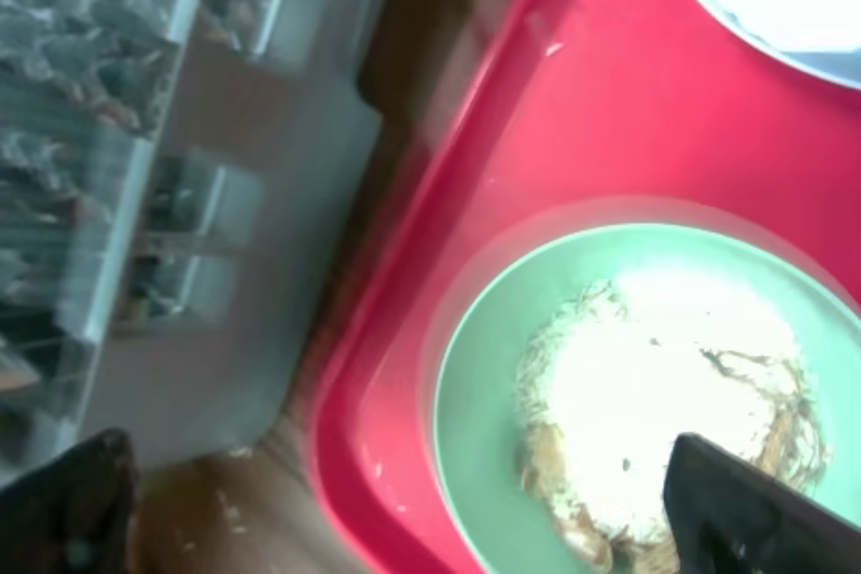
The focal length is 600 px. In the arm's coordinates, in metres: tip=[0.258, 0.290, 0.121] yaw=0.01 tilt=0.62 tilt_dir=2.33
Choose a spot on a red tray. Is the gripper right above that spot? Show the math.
Red tray: pixel (629, 104)
Spot straight below the gripper: (563, 343)
Error right in the image ≈ 0.022 m
Error up in the image ≈ 0.085 m
Image right, in the arm's axes = (cos(yaw), sin(yaw)) = (cos(0.01), sin(0.01)) = (1.000, 0.010)
Image up, in the arm's axes = (-sin(yaw), cos(yaw)) = (-0.010, 1.000)
Move = error right * image right + error up * image up = 0.022 * (1.000, 0.010) + 0.085 * (-0.010, 1.000) = (0.021, 0.085) m
Goal = tip + move = (0.258, 0.290) + (0.021, 0.085) = (0.279, 0.375) m
Length of the move = sqrt(0.021^2 + 0.085^2) = 0.088 m
Lined up (within 0.02 m)? 0.088 >= 0.02, so no
